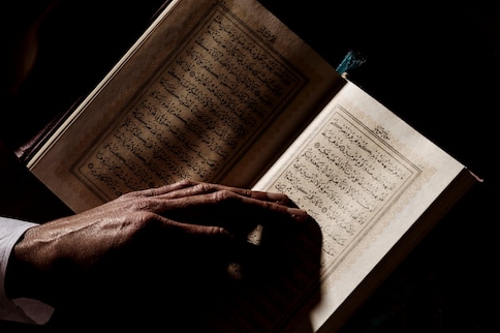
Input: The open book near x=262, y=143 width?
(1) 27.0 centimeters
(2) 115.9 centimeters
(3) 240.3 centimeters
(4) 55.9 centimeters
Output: 1
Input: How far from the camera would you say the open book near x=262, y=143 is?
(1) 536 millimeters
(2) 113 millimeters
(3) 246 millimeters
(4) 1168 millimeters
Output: 1
